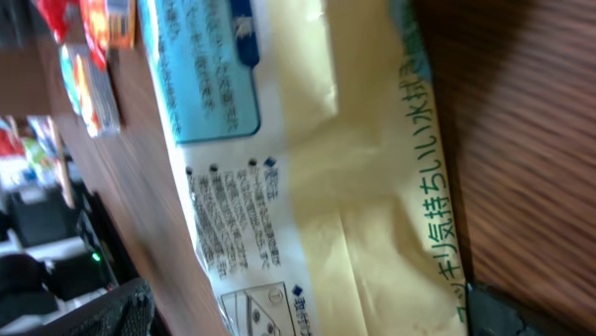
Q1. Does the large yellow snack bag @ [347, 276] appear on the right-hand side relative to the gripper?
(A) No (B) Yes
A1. B

